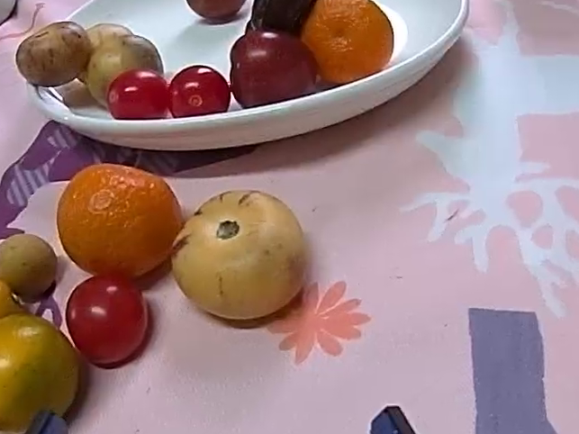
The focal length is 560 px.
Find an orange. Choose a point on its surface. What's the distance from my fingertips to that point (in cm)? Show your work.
Where the fingertips would meet: at (227, 429), depth ≈ 12.9 cm
Orange: at (117, 214), depth ≈ 18.9 cm
Ahead = object depth − fingertip depth = 18.9 − 12.9 = 6.0 cm
Right of the fingertips ≈ -3.8 cm
Down from the fingertips ≈ -5.8 cm
Total distance = √(ahead² + right² + down²) = √(6.0² + (-3.8)² + (-5.8)²) = 9.2 cm
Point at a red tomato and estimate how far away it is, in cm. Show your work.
Pixel: (106, 311)
Opposite edges: (106, 275), (106, 366)
Size in the image = 366 − 275 = 91 px
Actual size ≈ 3.1 cm
Depth = focal length × actual size ÷ size in the image = 560 × 3.1 ÷ 91 = 19.1 cm
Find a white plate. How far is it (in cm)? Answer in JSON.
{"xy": [427, 3], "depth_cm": 27.8}
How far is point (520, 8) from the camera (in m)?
0.281
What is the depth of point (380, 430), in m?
0.114
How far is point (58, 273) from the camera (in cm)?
22.4
